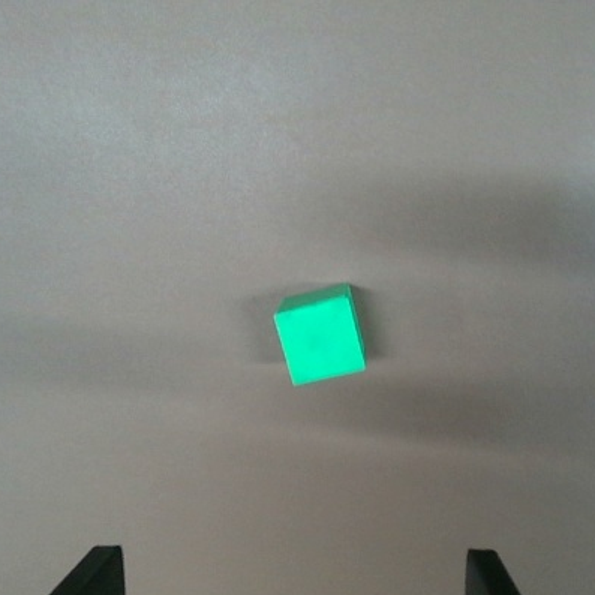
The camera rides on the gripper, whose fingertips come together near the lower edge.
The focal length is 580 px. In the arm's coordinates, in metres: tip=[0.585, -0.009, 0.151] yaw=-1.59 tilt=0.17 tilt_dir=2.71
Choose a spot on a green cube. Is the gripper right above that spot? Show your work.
Green cube: pixel (324, 336)
Where the gripper would land: (332, 415)
Offset right in the image ≈ 0.000 m
Offset up in the image ≈ 0.050 m
Image right, in the arm's axes = (cos(yaw), sin(yaw)) = (cos(-1.59), sin(-1.59)) = (-0.019, -1.000)
Image up, in the arm's axes = (-sin(yaw), cos(yaw)) = (1.000, -0.019)
Move = offset right · image right + offset up · image up = 0.000 · (-0.019, -1.000) + 0.050 · (1.000, -0.019) = (0.050, -0.001) m
Goal = tip + move = (0.585, -0.009) + (0.050, -0.001) = (0.635, -0.010) m
Distance to move = √(0.050² + (-0.001)²) = 0.050 m
Lined up (within 0.02 m)? 0.050 ≥ 0.02, so no
